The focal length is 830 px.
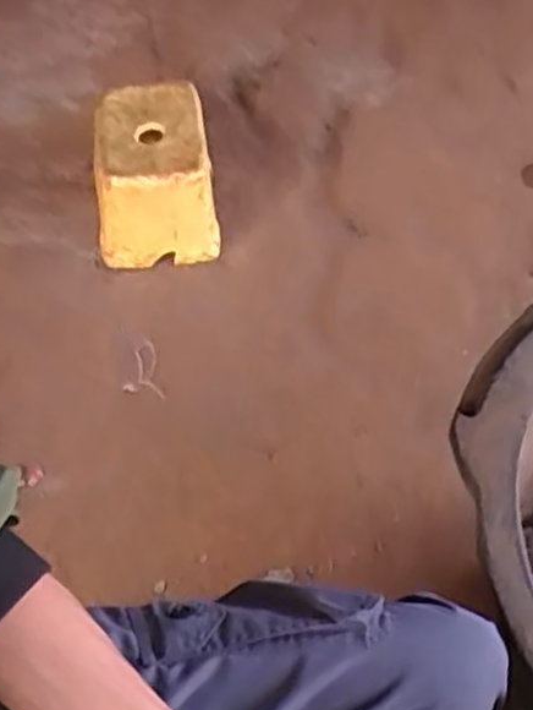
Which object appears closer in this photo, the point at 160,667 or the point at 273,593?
the point at 160,667

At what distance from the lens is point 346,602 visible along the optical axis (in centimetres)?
53.3

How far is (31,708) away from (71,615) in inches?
2.19

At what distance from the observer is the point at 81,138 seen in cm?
172.6

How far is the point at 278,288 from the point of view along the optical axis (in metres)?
1.439

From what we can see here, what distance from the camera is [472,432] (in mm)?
694

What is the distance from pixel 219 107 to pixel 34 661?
1.541 metres

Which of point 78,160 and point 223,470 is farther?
point 78,160

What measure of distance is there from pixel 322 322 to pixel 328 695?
94.3cm

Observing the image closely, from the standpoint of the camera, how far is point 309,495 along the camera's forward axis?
4.048ft

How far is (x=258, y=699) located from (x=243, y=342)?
2.983 feet

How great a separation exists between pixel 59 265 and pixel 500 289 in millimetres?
807

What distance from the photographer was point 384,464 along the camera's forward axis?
1218 mm

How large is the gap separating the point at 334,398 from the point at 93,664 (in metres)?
0.911

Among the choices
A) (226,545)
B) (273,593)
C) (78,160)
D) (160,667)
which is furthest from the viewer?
(78,160)

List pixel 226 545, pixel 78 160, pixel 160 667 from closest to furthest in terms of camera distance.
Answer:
pixel 160 667, pixel 226 545, pixel 78 160

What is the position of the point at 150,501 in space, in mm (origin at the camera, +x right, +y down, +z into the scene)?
(-179, 226, 1252)

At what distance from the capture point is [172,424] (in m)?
1.293

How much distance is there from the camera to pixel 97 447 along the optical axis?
1305mm

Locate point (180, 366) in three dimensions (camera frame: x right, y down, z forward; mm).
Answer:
(-139, 25, 1349)

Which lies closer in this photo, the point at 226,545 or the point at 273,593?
the point at 273,593

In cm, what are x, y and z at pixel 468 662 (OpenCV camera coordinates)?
(13.4, 20.2, 52.4)

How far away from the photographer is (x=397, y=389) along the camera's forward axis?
4.317 feet
